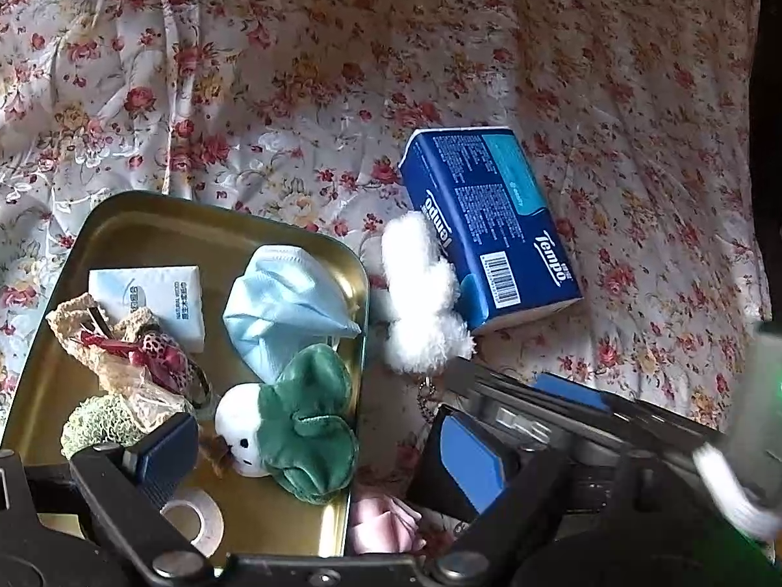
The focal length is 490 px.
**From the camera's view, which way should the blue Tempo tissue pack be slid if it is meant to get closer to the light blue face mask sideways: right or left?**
Left

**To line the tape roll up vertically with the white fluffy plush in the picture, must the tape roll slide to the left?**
No

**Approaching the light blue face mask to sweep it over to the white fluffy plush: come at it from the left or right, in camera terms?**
Left

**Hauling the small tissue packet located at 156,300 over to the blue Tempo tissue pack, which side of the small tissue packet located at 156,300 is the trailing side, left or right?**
Left

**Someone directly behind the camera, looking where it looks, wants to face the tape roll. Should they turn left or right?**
Left

